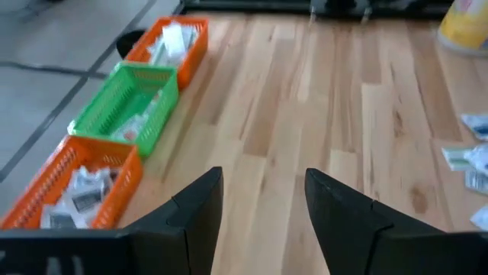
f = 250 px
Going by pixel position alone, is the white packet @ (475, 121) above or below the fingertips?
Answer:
above
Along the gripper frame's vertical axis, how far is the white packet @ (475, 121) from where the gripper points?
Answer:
4.1 cm down
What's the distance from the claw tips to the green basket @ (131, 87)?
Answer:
41.1 cm
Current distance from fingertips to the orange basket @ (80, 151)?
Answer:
35.0 cm
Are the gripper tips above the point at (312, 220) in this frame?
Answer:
yes
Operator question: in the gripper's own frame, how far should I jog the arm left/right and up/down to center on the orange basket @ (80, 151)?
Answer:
25.0 cm to the left, then 8.2 cm down
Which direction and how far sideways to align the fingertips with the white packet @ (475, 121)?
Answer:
32.0 cm to the right
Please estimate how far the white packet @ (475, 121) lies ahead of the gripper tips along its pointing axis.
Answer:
24.4 cm
